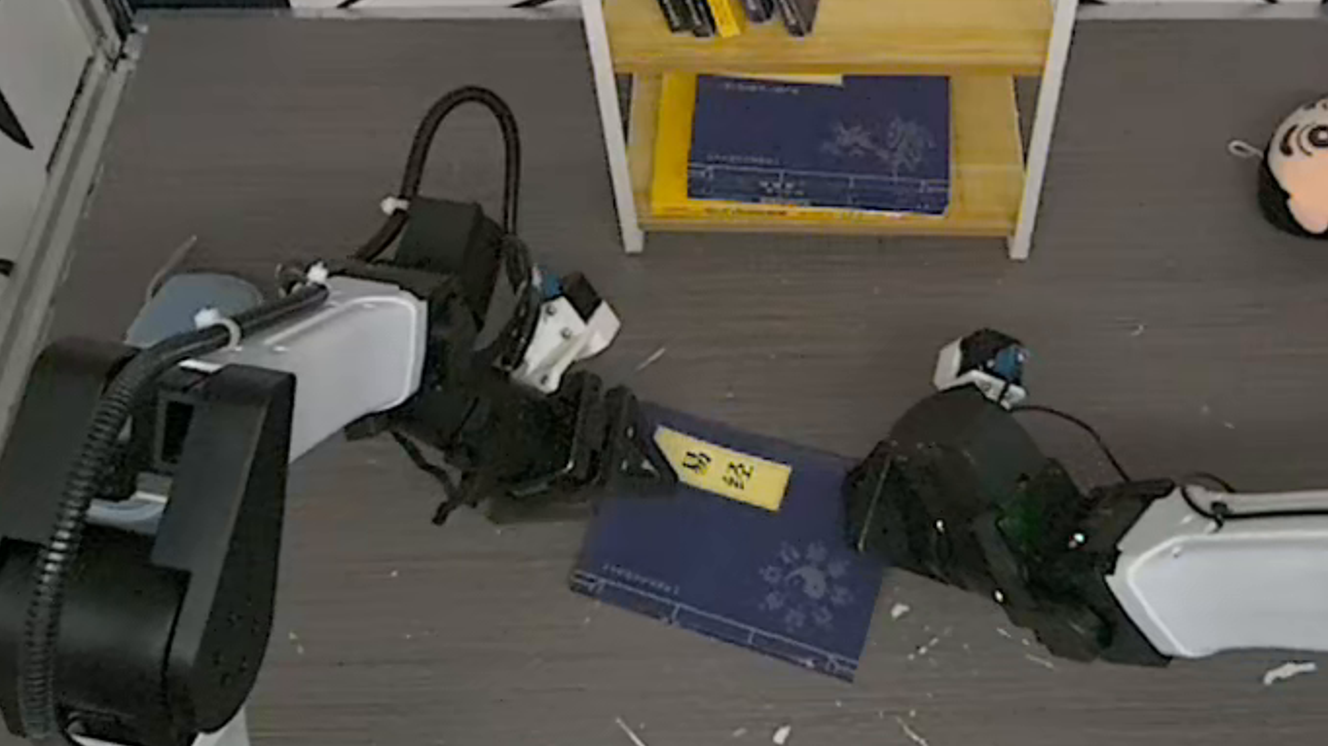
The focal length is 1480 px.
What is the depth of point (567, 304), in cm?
91.7
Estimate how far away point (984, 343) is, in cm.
88.1
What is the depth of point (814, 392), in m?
1.010
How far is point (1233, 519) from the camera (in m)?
0.627
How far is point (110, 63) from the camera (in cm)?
126.4
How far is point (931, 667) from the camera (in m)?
0.896
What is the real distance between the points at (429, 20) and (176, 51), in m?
0.230
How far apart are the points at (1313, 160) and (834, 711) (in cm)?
51.3
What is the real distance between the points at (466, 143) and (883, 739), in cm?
43.1
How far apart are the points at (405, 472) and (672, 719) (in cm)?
22.4
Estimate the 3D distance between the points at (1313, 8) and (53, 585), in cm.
113.2
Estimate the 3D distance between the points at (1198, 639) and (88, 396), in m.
0.467
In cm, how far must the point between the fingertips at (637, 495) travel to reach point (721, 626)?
9.5
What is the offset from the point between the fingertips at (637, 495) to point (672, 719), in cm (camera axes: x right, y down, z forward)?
2.5, 11.9, -6.0
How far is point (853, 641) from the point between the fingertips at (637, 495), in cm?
16.0
